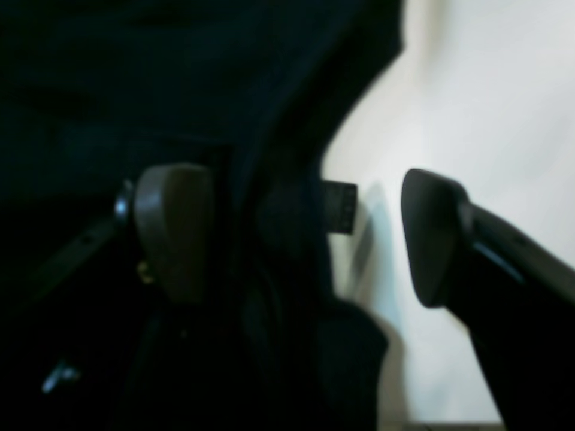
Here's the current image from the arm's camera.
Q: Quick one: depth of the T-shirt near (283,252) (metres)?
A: about 0.106 m
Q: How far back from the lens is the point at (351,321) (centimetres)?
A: about 11.2 cm
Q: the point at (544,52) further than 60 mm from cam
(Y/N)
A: Y
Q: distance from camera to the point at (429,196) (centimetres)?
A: about 8.2 cm
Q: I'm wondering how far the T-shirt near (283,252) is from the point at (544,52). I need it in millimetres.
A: about 133 mm
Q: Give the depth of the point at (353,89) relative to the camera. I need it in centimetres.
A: about 11.7 cm
